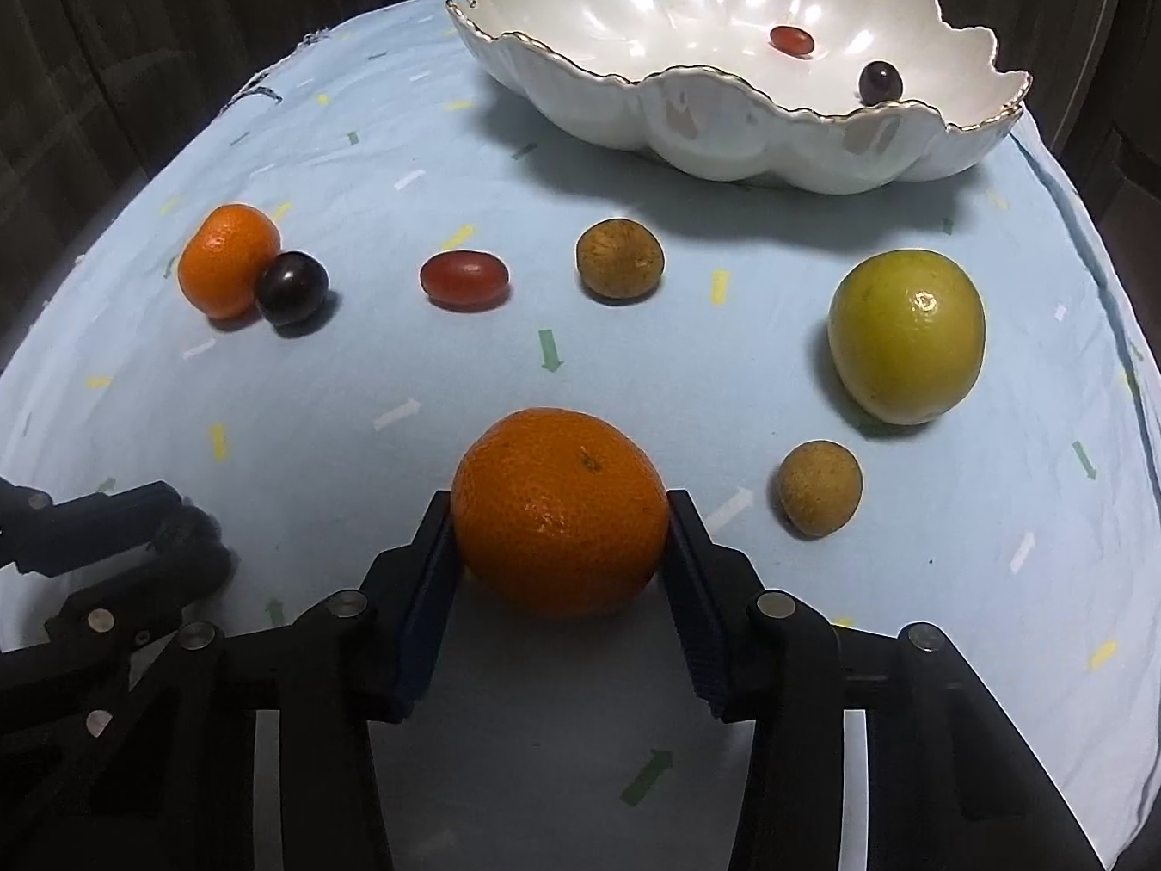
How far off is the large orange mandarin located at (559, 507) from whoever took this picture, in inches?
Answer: About 3.6 inches.
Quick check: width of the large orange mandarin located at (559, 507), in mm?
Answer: It's about 44 millimeters across.
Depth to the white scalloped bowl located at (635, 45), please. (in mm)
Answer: About 278 millimeters.
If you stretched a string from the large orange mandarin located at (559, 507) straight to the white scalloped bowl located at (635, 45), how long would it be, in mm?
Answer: About 287 millimeters apart.
